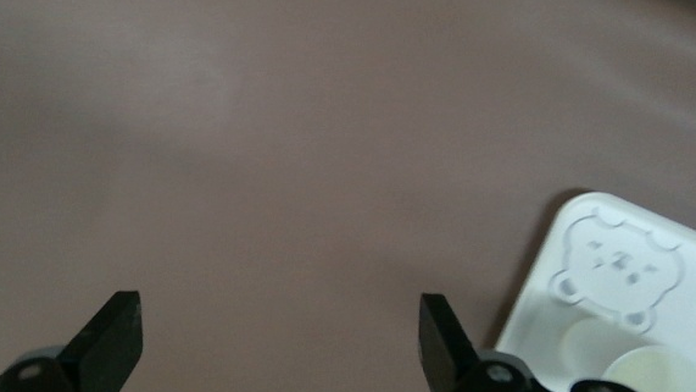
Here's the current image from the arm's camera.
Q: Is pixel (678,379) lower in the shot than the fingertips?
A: Yes.
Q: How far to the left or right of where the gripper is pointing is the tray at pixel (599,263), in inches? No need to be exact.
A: Approximately 10 inches right.
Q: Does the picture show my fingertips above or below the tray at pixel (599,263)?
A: In the picture, the fingertips are below the tray at pixel (599,263).
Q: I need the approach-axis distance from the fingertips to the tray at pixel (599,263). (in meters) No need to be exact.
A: Close to 0.24 meters.
